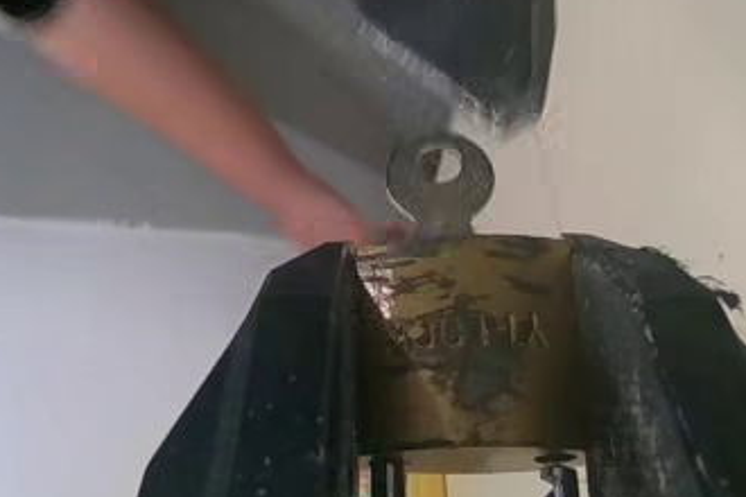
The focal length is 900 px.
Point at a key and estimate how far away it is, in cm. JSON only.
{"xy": [439, 186], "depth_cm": 11.7}
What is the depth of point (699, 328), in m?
0.07
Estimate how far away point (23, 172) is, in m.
0.84
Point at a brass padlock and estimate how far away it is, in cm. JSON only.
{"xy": [466, 351], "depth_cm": 9.1}
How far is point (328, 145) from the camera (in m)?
0.83
